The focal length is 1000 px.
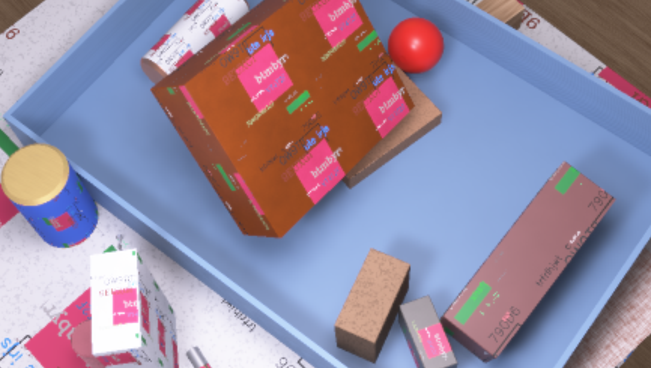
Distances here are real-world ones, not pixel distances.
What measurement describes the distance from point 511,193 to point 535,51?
0.495ft

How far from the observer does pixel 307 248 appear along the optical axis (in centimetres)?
104.2

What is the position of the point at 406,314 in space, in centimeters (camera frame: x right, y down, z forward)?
(7.7, 12.4, 95.5)

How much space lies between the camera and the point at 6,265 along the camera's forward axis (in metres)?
1.053

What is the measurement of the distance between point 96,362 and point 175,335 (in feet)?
0.263

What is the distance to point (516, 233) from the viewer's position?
0.947 meters

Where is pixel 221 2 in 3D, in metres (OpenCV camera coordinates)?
(-0.115, -0.203, 1.111)

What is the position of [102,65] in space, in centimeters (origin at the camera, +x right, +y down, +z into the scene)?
(-25.2, -13.4, 113.2)

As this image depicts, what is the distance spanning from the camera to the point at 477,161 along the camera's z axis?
1073mm

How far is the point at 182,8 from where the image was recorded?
117.3 centimetres

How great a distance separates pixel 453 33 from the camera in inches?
44.56

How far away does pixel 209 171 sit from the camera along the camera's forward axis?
3.052 ft

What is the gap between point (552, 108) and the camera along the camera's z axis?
3.594ft

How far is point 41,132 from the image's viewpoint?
1.108m
